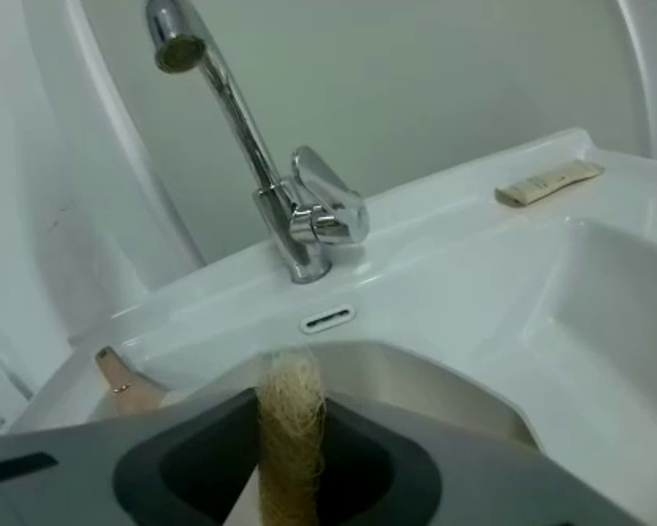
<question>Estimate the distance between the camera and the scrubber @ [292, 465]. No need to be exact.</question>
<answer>Around 81 mm</answer>
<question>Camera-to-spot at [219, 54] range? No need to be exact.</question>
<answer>Around 149 mm</answer>
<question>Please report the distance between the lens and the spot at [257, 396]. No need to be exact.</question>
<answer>Around 92 mm</answer>
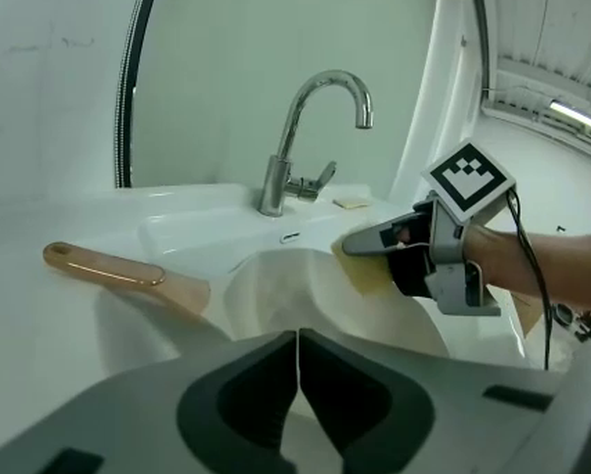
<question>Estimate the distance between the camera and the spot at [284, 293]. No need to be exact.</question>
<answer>Around 357 mm</answer>
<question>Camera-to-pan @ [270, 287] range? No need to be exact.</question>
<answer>Around 339 mm</answer>
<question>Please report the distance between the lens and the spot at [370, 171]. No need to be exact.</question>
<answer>Around 1063 mm</answer>
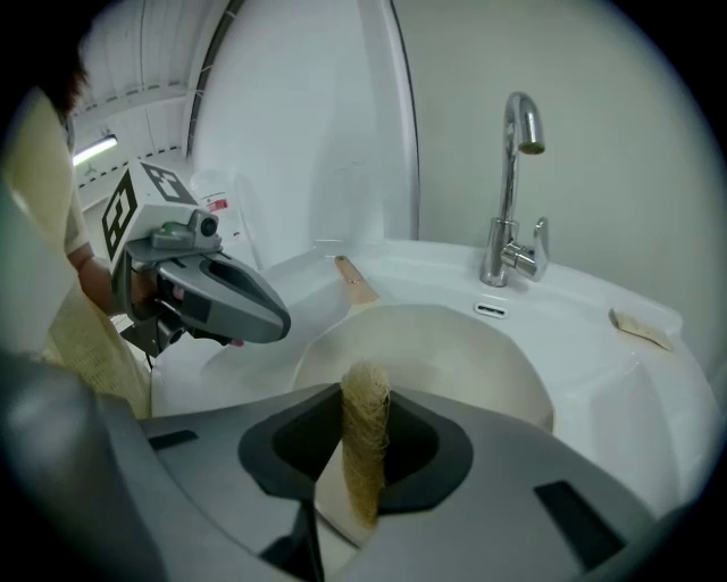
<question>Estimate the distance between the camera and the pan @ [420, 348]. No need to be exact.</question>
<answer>Around 290 mm</answer>
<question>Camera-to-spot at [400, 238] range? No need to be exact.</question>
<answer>Around 476 mm</answer>
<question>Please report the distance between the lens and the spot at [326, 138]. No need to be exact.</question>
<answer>Around 366 mm</answer>
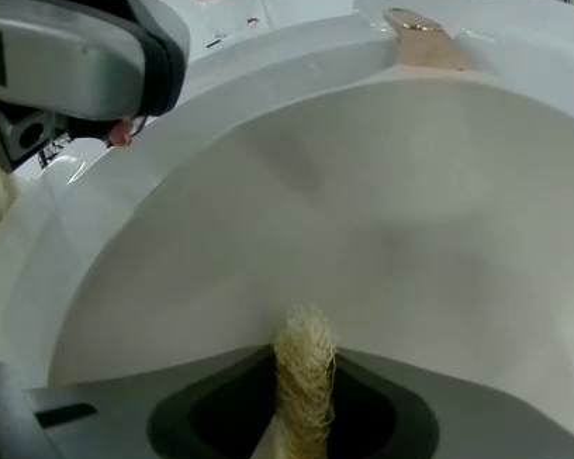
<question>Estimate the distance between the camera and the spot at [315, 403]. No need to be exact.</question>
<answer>Around 76 mm</answer>
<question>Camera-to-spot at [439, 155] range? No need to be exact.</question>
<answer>Around 97 mm</answer>
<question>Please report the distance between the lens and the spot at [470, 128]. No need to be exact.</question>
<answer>Around 85 mm</answer>
